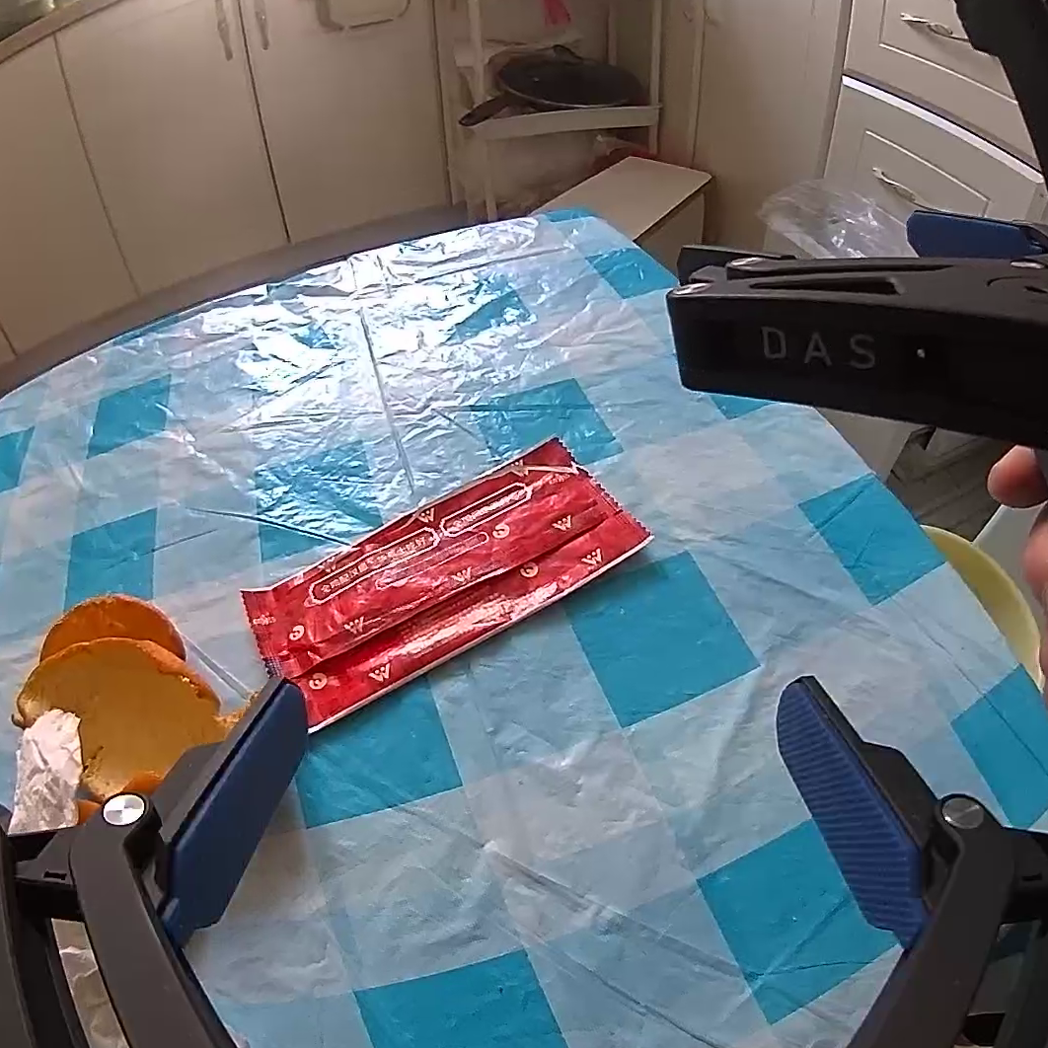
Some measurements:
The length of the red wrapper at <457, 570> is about 0.149m.
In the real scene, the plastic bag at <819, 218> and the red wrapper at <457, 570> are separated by 0.715m, point to point.
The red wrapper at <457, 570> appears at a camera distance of 0.230m.
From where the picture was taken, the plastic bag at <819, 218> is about 0.664m away.
